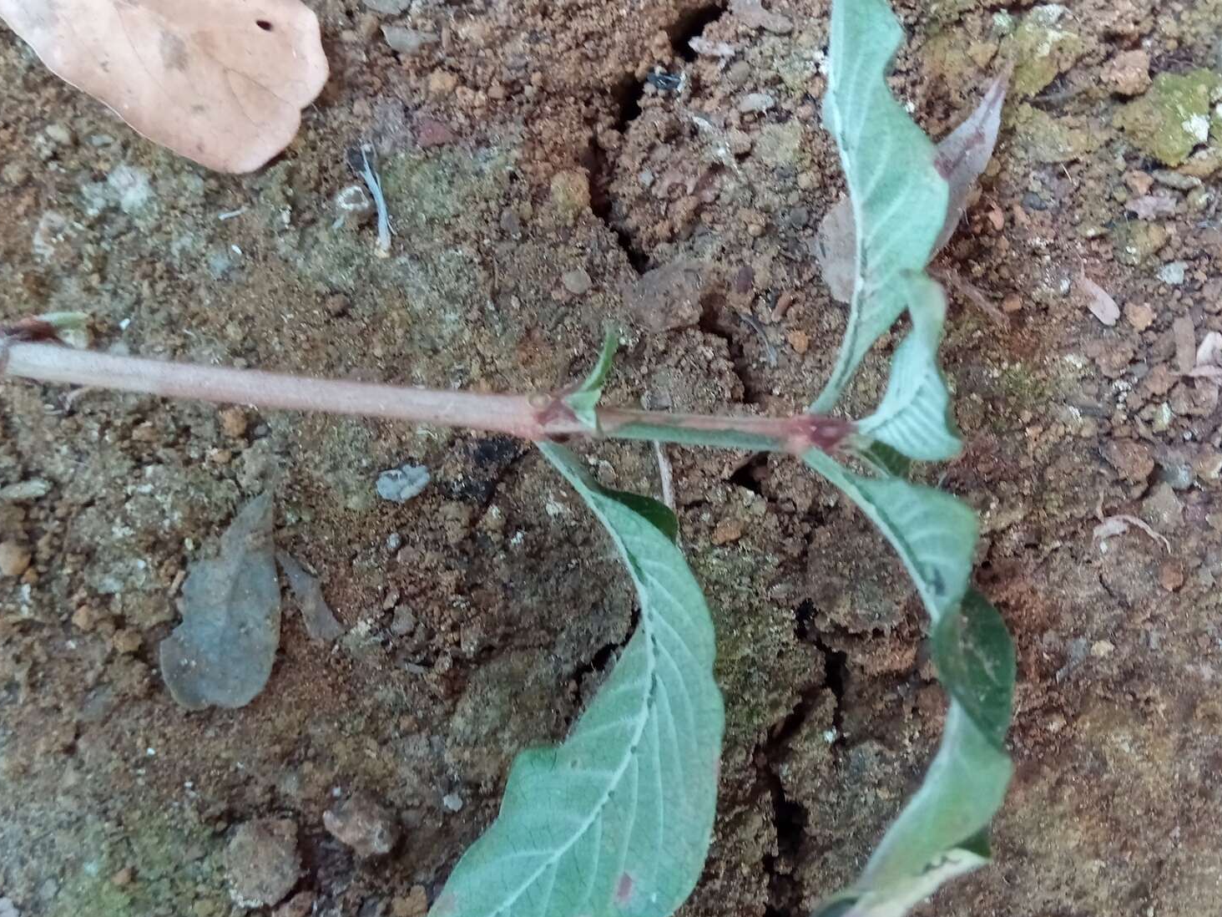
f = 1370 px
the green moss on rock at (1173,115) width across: 1.4 cm
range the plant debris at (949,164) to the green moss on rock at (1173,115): 4.0 cm
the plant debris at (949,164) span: 4.6 cm
